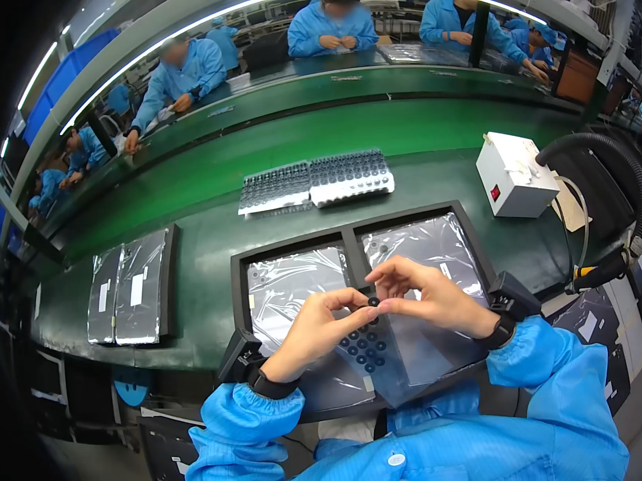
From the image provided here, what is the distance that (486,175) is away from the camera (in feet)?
1.393

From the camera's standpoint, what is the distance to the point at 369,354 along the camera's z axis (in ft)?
0.935

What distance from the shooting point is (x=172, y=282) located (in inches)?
18.35

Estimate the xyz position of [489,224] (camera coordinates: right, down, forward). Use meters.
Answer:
(0.333, -0.035, 0.410)

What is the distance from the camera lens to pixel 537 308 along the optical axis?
197mm

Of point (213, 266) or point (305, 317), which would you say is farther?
point (213, 266)

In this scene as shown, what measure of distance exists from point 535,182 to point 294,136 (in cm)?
59.6

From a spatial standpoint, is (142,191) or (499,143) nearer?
(499,143)

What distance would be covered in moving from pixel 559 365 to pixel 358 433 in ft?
1.263

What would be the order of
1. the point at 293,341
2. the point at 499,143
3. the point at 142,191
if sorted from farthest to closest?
the point at 142,191 > the point at 499,143 > the point at 293,341

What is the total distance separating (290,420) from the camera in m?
0.221

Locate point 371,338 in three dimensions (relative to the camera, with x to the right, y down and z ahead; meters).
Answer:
(0.059, 0.122, 0.284)

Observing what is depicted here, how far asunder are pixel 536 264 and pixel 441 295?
0.319m

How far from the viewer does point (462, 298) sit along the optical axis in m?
0.222

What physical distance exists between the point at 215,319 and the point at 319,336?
0.910 feet

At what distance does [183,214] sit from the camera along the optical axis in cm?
55.5

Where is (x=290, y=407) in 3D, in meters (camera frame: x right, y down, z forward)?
(-0.045, 0.195, 0.241)

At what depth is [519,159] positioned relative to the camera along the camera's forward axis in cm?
34.2

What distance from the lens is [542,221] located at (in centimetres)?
38.2

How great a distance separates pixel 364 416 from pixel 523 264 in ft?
1.519

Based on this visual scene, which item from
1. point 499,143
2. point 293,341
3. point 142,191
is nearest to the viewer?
point 293,341

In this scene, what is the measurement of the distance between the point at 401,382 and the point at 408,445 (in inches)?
4.01
